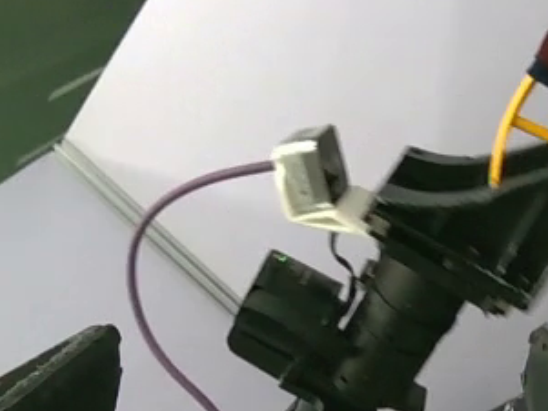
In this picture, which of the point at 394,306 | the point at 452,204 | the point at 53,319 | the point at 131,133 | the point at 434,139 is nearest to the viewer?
the point at 452,204

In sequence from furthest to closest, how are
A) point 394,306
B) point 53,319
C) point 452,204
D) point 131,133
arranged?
point 131,133 → point 53,319 → point 394,306 → point 452,204

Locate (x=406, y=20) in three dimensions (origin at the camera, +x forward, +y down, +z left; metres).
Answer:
(1.017, -0.261, -0.190)

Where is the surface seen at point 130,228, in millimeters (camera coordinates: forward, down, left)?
(1396, 46, 275)

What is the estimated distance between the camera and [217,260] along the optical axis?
4.587 ft

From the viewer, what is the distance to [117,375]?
0.15 meters

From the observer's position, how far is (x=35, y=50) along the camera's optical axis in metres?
2.23

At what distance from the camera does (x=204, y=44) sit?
1183mm

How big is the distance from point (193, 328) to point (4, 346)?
1.123ft

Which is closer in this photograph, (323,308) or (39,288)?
(323,308)

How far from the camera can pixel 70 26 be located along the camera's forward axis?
219.3cm

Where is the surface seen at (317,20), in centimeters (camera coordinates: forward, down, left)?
(107.6, -27.3, -6.7)

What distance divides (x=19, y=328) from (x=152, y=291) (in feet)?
0.85

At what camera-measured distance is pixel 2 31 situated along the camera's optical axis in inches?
86.75

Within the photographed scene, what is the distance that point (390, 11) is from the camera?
1020 mm

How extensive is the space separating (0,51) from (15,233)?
1.17 meters

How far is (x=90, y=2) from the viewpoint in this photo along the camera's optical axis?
2.15 m

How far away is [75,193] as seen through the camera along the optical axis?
53.97 inches

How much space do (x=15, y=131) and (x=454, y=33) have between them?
5.823 feet

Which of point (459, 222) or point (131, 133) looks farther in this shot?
point (131, 133)

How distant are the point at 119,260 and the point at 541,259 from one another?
3.518 feet

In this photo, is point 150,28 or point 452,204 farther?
point 150,28

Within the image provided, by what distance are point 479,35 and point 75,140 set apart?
797 millimetres
